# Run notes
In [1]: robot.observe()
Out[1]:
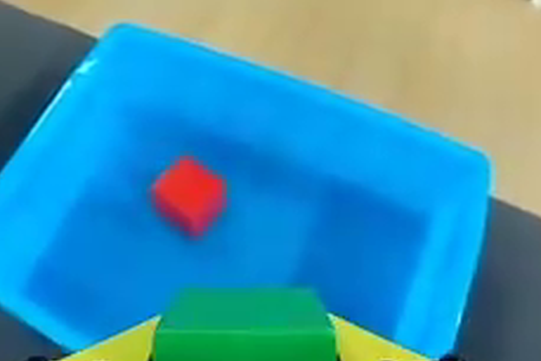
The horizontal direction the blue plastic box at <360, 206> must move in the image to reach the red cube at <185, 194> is left.
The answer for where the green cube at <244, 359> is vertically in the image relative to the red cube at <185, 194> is down.
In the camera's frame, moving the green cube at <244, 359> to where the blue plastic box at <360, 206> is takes 6.4 cm right, 0.4 cm up and 21.1 cm forward.
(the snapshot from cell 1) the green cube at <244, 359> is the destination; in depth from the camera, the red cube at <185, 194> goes closer
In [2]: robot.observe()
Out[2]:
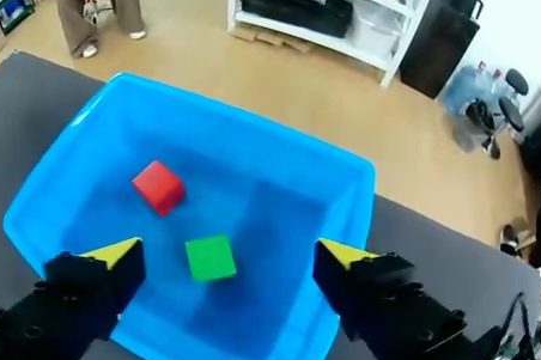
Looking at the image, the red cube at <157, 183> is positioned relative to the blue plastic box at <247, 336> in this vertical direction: up.
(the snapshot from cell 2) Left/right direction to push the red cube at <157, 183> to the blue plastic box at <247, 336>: right.
